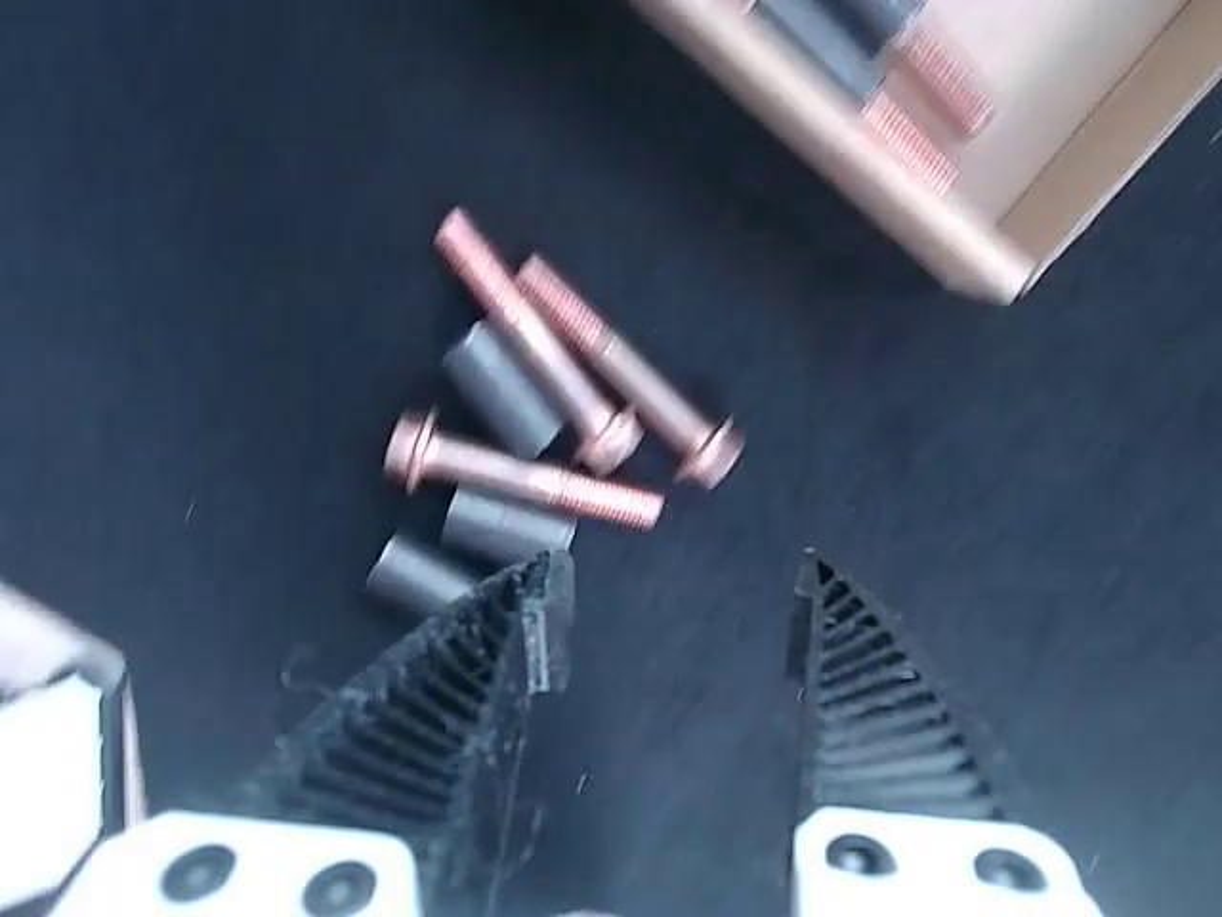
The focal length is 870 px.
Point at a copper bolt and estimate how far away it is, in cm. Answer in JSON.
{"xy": [608, 430], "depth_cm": 23.5}
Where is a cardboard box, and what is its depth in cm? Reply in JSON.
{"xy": [1093, 81], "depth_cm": 22.1}
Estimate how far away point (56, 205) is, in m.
0.24
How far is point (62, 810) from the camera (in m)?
0.26
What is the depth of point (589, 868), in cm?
28.3
